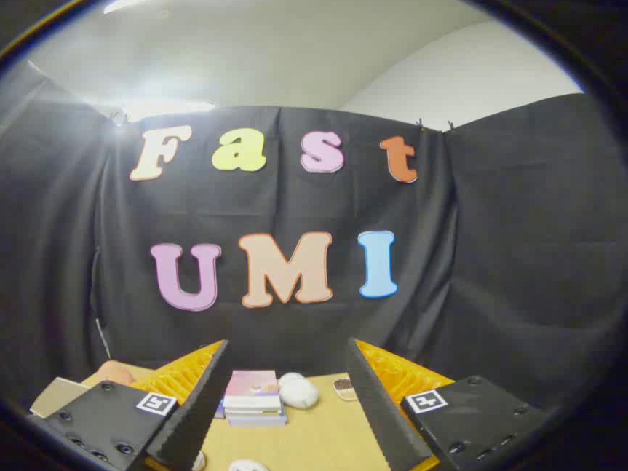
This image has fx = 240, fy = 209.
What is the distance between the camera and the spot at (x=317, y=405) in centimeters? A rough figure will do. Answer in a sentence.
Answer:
Relative to the camera, the spot at (x=317, y=405) sits at a depth of 56 cm.
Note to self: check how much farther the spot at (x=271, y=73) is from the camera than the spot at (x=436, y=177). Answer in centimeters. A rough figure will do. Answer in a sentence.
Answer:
The front-to-back separation from the spot at (x=436, y=177) back to the spot at (x=271, y=73) is 74 cm.
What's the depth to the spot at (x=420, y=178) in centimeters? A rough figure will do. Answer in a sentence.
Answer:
The spot at (x=420, y=178) is at a depth of 107 cm.
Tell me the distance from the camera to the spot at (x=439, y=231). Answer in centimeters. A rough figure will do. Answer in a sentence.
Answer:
From where the picture was taken, the spot at (x=439, y=231) is about 102 cm away.
